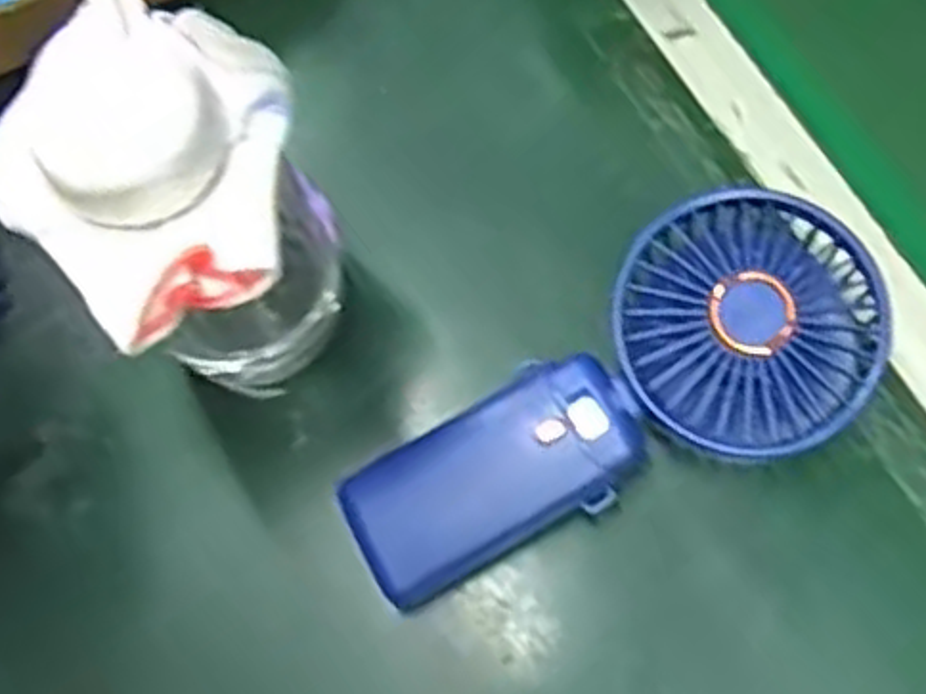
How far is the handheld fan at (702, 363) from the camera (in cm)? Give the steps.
Opposite edges: (336, 492), (881, 272)
Physical size ≈ 19.4 cm
Size in pixels = sqrt((881 - 336)^2 + (492 - 272)^2) = 588 px
Focal length ≈ 1160 px
Depth = focal length * physical size / size in pixels = 1160 * 19.4 / 588 = 38.3 cm
